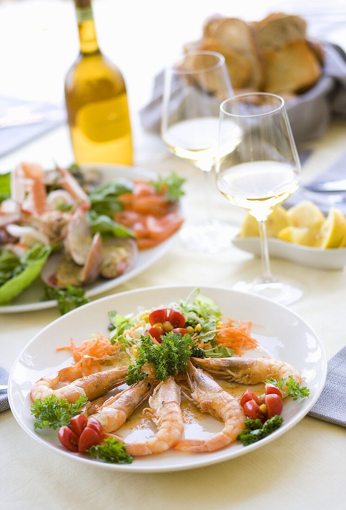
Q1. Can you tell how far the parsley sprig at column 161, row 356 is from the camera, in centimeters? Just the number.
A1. 73.5

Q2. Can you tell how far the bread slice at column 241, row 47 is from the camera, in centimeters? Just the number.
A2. 126.2

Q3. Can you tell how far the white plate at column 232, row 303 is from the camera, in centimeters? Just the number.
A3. 84.2

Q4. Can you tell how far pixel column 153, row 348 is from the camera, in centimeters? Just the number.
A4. 73.9

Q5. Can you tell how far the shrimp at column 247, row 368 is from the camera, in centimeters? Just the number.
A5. 73.8

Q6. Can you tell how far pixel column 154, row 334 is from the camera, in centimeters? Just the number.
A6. 76.8

